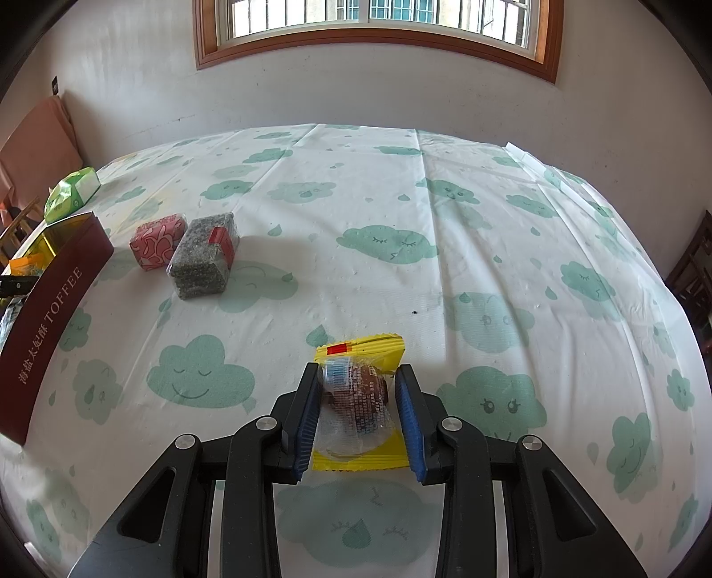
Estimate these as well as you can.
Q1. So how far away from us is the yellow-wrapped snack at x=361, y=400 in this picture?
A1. 10.3 cm.

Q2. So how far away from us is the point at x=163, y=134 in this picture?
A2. 104.9 cm.

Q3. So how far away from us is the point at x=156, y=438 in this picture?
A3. 10.7 cm.

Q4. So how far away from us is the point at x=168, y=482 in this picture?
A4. 4.9 cm.

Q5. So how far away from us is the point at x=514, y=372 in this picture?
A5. 13.4 cm.

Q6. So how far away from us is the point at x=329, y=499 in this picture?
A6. 9.6 cm.

